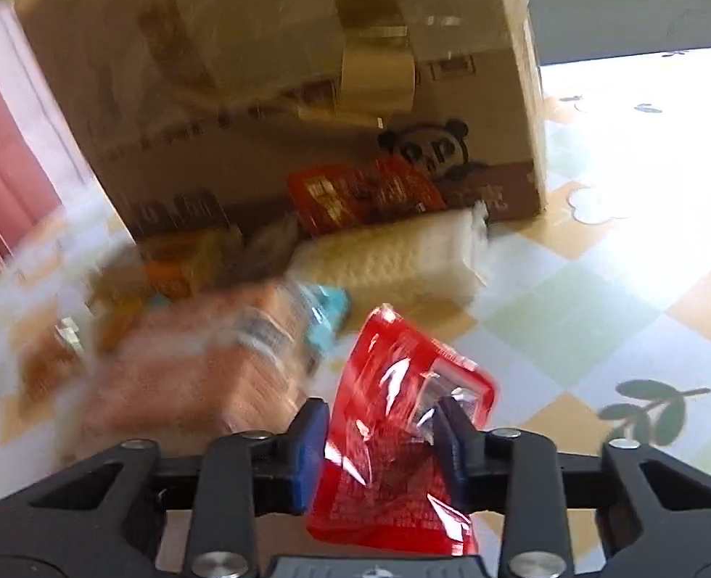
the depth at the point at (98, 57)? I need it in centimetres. Estimated at 27.5 cm.
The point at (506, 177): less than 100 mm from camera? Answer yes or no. No.
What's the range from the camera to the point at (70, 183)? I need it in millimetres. It's about 685 mm away.
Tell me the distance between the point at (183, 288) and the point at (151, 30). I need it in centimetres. About 15.2 cm.
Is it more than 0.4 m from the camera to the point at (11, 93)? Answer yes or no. Yes.
